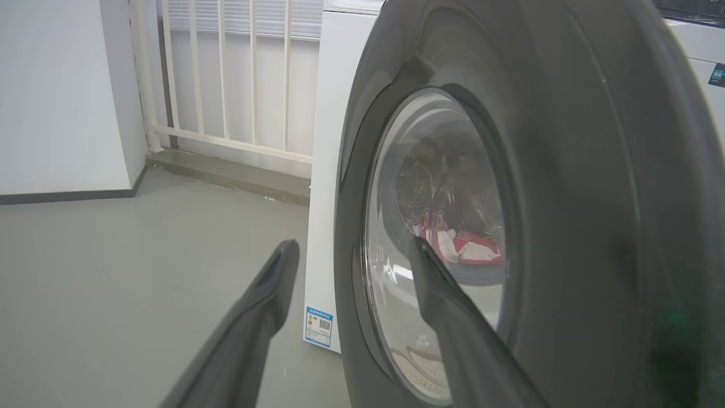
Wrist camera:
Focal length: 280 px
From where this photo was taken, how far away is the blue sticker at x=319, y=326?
0.646 meters
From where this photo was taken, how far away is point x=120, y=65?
1.179 meters
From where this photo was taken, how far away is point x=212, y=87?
1.393 meters
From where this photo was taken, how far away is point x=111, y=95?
1.126 meters
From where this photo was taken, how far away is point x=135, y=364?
0.595 meters
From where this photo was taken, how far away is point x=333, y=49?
0.411 meters
